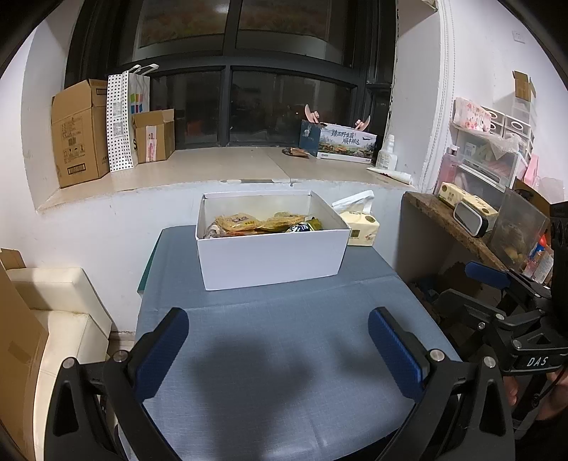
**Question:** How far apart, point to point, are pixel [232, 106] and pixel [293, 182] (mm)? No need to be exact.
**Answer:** 637 mm

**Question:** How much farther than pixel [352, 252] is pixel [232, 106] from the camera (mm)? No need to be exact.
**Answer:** 342 mm

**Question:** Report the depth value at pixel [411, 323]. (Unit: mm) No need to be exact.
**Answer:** 368 mm

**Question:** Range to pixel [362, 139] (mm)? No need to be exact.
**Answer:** 882 mm

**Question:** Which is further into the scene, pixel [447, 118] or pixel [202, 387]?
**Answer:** Pixel [447, 118]

